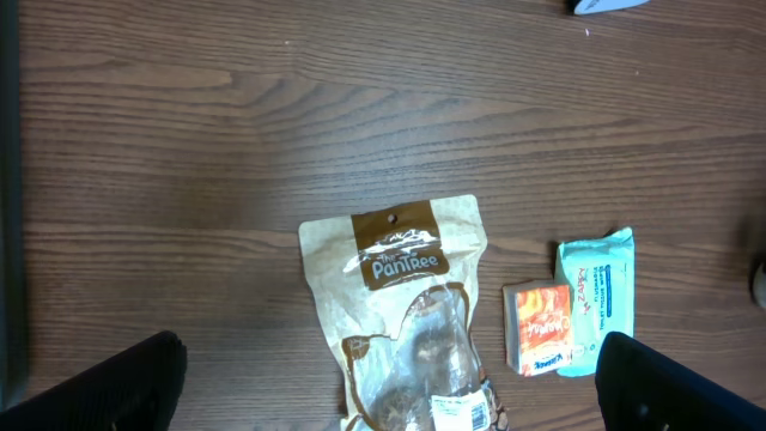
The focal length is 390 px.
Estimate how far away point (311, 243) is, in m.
0.312
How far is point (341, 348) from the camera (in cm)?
31.8
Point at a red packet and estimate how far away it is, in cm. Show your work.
Pixel: (539, 307)
Endpoints: (536, 281), (540, 372)
Span in pixels = √((540 − 536)² + (372 − 281)²) = 91 px
Physical span ≈ 7.8 cm
Distance = focal length × physical span / span in pixels = 390 × 7.8 / 91 = 33.4 cm
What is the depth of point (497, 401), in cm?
34.3
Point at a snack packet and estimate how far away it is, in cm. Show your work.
Pixel: (389, 258)
Endpoints: (323, 332), (472, 314)
Span in pixels = √((472 − 323)² + (332 − 314)²) = 150 px
Physical span ≈ 12.7 cm
Distance = focal length × physical span / span in pixels = 390 × 12.7 / 150 = 33.0 cm
